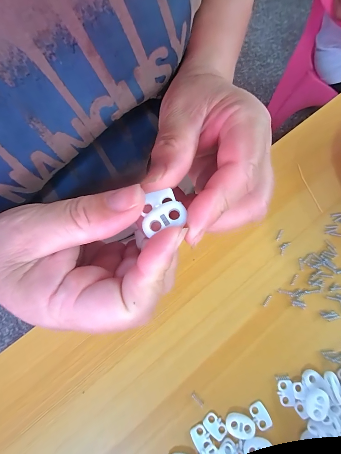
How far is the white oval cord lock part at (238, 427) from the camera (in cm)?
18.4
